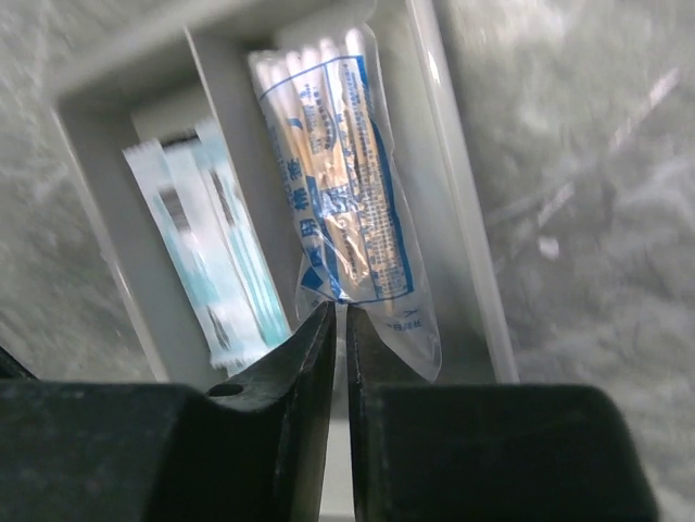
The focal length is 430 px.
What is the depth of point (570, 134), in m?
0.135
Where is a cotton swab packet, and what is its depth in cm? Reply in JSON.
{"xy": [319, 97], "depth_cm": 13.8}
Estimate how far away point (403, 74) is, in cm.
14.6
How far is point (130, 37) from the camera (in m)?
0.135
